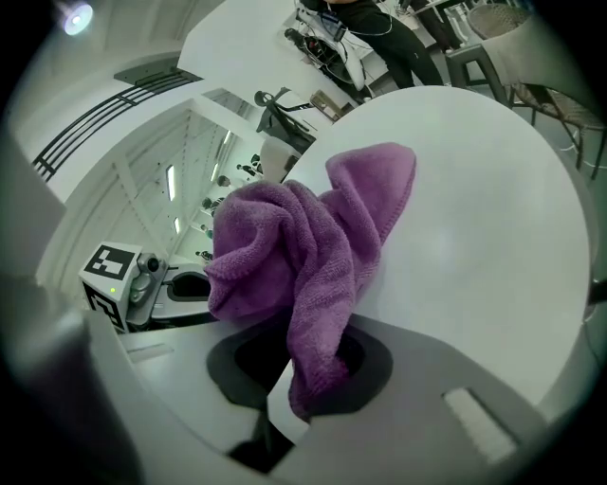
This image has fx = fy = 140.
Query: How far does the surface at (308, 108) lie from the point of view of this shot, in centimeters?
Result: Somewhere near 148.9 cm.
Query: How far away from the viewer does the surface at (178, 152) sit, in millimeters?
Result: Close to 2534 mm.
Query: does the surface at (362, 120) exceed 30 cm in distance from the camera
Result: no
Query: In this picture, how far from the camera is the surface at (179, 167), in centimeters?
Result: 294.2 cm from the camera.
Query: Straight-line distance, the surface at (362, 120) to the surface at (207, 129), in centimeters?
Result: I get 492.5 cm.
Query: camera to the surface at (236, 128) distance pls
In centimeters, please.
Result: About 201.9 cm from the camera.
